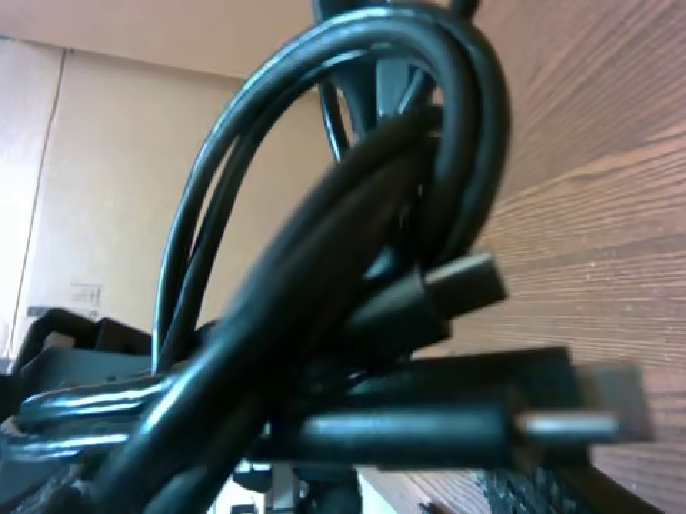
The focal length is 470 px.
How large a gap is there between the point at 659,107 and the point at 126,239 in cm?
91.9

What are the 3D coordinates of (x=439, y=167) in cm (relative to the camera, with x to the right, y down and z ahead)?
(1.7, -1.6, 8.1)

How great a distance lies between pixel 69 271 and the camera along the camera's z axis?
3.004 ft

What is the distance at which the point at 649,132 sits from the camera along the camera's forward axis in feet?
1.08

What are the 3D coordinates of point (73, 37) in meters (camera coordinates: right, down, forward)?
(-0.529, -0.431, 0.899)

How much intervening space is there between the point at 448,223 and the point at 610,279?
33.2cm

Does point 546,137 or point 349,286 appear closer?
point 349,286

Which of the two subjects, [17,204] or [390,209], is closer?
[390,209]

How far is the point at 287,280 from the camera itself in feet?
0.25

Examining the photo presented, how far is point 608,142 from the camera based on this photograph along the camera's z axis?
1.197ft

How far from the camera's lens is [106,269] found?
0.93 metres

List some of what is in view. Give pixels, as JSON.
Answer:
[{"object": "cords", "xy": [359, 186]}, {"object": "plug", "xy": [573, 420]}]

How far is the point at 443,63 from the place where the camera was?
8.1 centimetres

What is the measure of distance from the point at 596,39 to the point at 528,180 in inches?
5.24

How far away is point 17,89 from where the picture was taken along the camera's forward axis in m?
0.97

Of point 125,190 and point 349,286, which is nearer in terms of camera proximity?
point 349,286

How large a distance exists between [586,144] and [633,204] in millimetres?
75

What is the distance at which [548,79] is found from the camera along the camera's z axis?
44.1 centimetres
